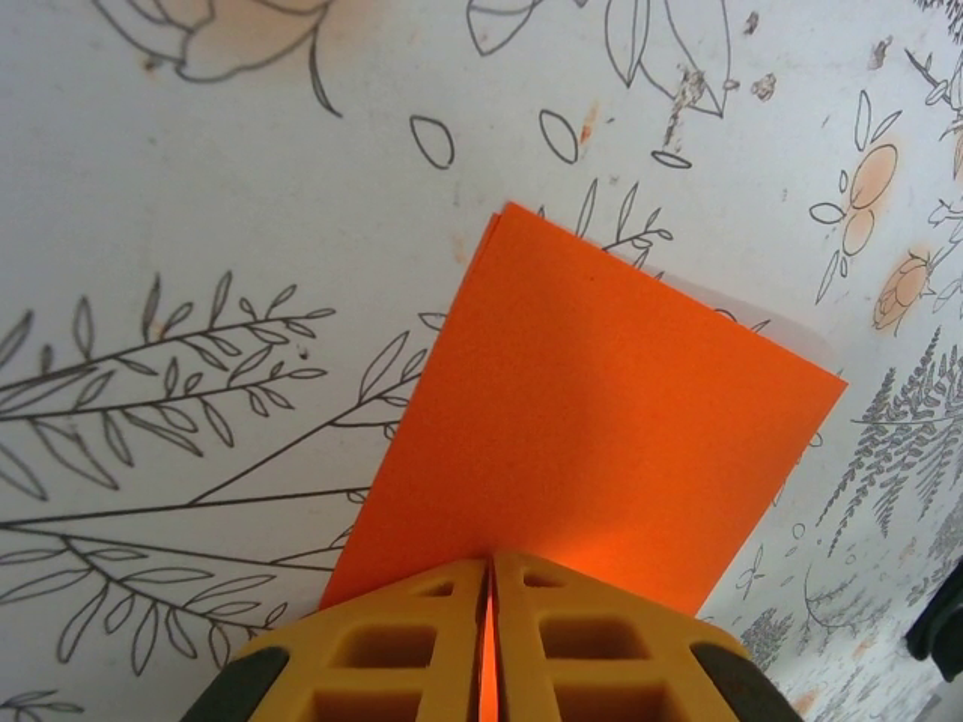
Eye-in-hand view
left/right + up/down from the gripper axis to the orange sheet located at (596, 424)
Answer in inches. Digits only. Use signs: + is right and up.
(+0.7, +0.9)

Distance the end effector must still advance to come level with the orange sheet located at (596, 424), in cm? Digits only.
0.8

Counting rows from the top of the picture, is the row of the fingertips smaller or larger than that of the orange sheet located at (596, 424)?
larger

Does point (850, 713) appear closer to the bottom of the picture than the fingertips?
yes

